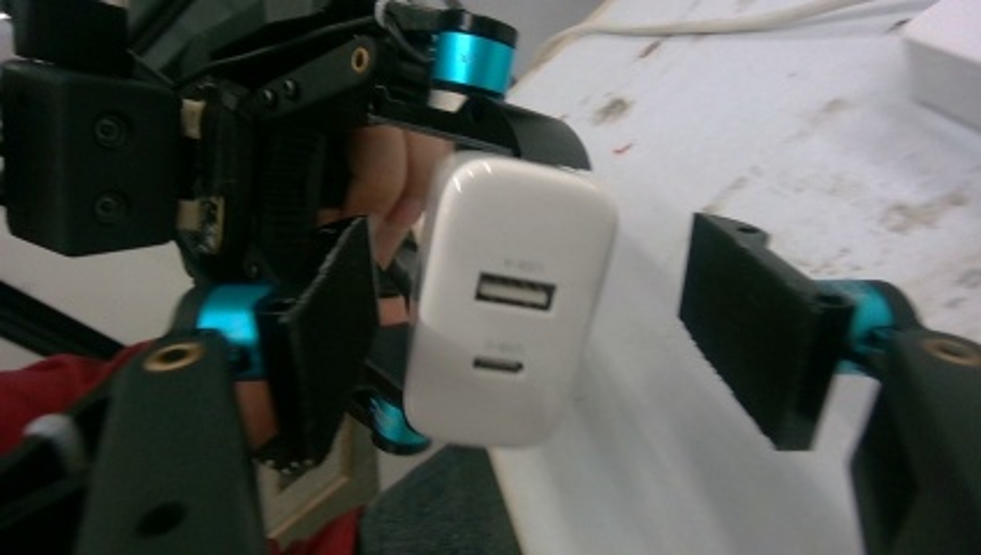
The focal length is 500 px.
A curtain drawn sideways across the camera's view hides the white power strip located at (942, 35) sooner than the white charger located at (519, 234). Was it drawn from the left or right?
right
If the photo were rotated 180 degrees, which side of the white power strip located at (942, 35) would the white charger located at (519, 234) be on, right or left?
right
